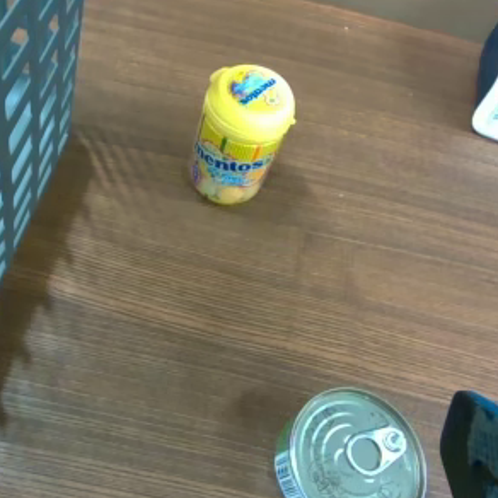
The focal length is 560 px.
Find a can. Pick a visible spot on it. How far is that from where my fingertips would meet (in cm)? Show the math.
Where the fingertips would meet: pixel (161, 423), depth ~ 9.5 cm
Can: pixel (350, 454), depth ~ 29.6 cm
Forward = object depth - fingertip depth = 29.6 - 9.5 = 20.1 cm
Right of the fingertips ~ 9.9 cm
Down from the fingertips ~ 8.8 cm
Distance = sqrt(forward**2 + right**2 + down**2) = sqrt(20.1**2 + 9.9**2 + 8.8**2) = 24.1 cm
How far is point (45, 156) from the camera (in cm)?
32.0
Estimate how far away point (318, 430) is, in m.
0.301
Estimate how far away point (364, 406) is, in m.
0.309
